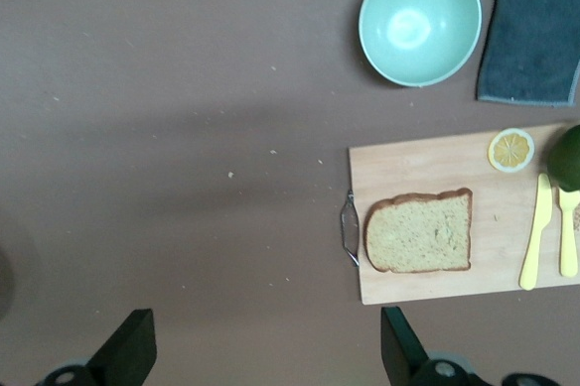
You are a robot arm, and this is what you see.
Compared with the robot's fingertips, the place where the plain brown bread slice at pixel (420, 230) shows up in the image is higher.
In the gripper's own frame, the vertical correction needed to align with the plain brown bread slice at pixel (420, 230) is 6.0 cm down.
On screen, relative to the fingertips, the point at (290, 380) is lower.
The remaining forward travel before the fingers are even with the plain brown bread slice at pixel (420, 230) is 35.9 cm.
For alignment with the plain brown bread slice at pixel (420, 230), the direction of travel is right.
